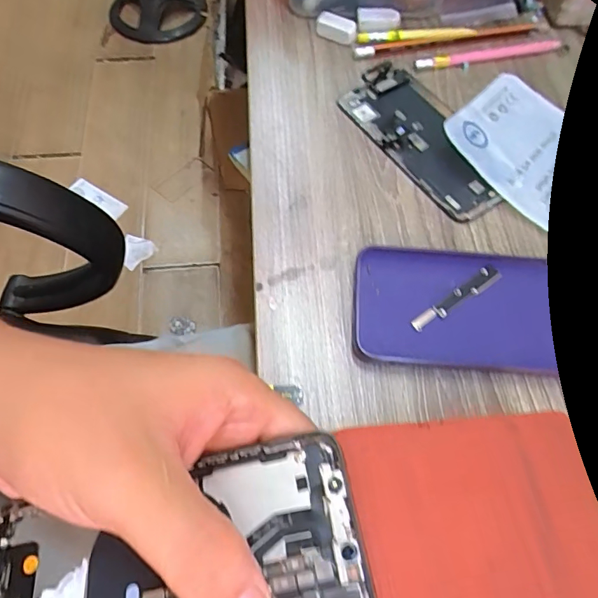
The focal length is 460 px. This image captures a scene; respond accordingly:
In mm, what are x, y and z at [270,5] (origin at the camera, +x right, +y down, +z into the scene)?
(-24, -247, 384)

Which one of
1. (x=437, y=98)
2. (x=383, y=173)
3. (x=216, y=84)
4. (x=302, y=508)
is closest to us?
(x=302, y=508)

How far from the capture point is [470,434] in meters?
0.201

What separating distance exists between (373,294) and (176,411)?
0.145 meters

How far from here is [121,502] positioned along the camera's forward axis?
131 millimetres

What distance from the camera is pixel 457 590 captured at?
17.5 centimetres

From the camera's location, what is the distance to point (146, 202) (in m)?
1.200

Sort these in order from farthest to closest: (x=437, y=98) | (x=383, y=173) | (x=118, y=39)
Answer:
(x=118, y=39) > (x=437, y=98) > (x=383, y=173)

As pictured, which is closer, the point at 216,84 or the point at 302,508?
the point at 302,508

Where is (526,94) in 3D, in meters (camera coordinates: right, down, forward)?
(0.171, -0.154, 0.344)

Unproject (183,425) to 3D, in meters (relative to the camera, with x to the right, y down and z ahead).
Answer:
(-0.040, 0.044, 0.159)

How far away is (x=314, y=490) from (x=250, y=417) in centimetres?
3.5

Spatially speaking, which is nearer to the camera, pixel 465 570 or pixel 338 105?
pixel 465 570

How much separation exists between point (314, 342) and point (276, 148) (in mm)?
145

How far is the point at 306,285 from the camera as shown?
0.901ft

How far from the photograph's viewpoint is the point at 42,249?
424mm

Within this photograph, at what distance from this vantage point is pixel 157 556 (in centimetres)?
12.8

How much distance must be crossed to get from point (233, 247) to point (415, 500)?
100.1 cm

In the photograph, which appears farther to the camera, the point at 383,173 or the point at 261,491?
the point at 383,173

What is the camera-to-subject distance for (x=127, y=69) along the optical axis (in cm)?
138.5

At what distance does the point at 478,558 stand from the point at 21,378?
0.184 m

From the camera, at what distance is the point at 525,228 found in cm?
29.8

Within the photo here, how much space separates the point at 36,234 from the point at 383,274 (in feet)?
1.047
